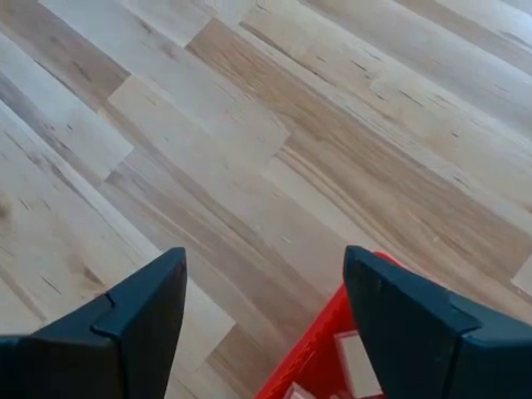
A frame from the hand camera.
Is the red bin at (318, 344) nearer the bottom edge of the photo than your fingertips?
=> Yes.
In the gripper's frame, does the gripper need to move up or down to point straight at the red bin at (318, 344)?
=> In the gripper frame, pointing straight at the red bin at (318, 344) requires the gripper to move down.
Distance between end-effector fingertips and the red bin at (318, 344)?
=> The Euclidean distance from the gripper fingertips to the red bin at (318, 344) is 10.9 cm.
